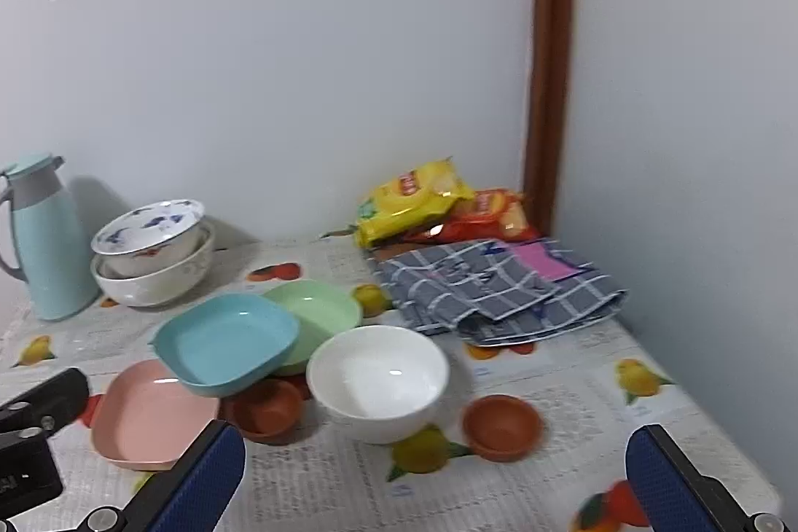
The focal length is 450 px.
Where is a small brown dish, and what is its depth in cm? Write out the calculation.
Pixel: (501, 426)
Opposite edges: (463, 428), (541, 428)
Size in pixels = 541 - 463 = 78 px
Physical size ~ 7.0 cm
Distance from the camera = focal length * physical size / size in pixels = 450 * 7.0 / 78 = 40.4 cm
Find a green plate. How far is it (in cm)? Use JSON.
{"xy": [323, 308], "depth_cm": 55.4}
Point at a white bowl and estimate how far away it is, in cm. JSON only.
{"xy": [380, 380], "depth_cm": 43.7}
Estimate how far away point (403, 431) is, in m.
0.36
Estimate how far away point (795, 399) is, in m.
0.39
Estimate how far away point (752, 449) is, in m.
0.46
